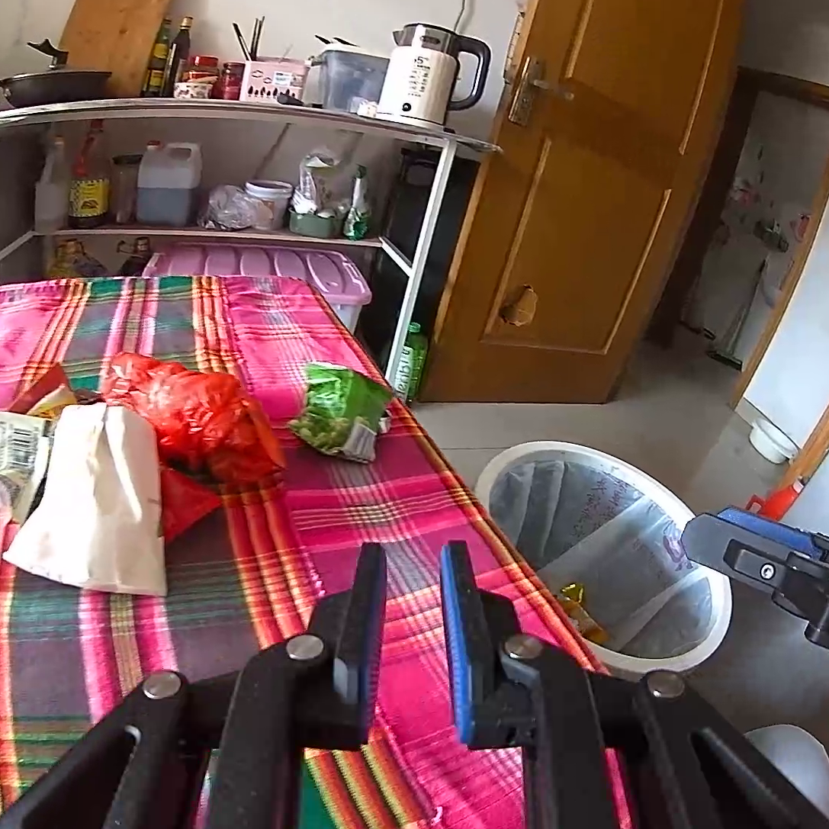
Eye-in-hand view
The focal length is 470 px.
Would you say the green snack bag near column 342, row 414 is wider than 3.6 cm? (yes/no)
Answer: yes
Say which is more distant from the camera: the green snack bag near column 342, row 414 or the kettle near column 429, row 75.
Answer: the kettle
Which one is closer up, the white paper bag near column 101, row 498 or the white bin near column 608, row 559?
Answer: the white paper bag
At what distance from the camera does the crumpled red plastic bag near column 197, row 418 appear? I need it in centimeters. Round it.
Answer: 21 cm
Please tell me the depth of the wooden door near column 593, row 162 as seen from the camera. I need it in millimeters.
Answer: 1029 mm
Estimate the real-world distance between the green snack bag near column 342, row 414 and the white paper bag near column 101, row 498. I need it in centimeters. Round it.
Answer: 15 cm
